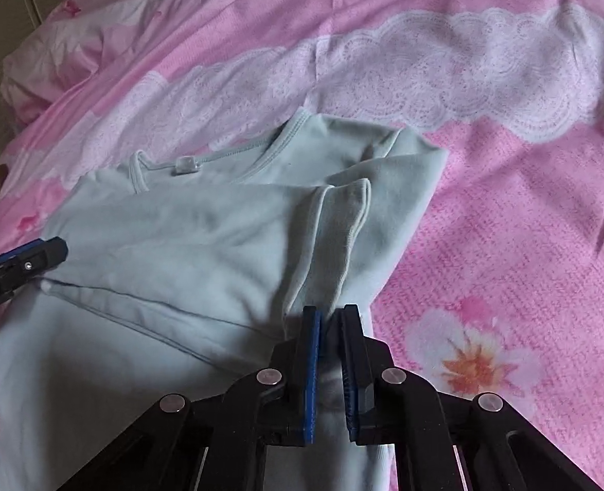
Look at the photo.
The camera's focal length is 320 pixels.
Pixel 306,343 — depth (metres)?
Approximately 0.100 metres.
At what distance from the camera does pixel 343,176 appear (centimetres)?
16.2 centimetres.
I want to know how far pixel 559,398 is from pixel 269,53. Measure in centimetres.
I get 32.5 centimetres.
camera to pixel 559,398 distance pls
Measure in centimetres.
It's roughly 8.4 centimetres from the lens.
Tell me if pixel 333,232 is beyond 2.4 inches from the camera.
yes
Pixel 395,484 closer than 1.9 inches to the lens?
no
